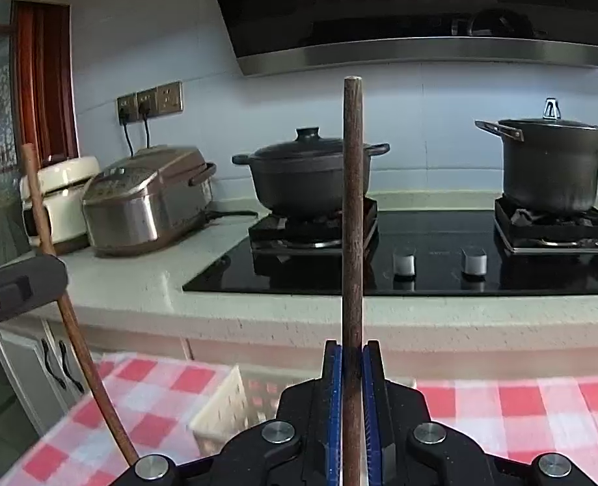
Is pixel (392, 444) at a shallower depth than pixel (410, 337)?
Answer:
yes
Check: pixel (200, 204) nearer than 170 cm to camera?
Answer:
yes
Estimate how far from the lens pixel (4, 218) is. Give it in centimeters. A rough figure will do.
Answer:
approx. 123 cm
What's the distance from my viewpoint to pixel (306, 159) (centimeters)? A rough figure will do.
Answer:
approx. 66 cm
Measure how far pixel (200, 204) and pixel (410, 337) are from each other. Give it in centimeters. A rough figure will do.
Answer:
approx. 67 cm
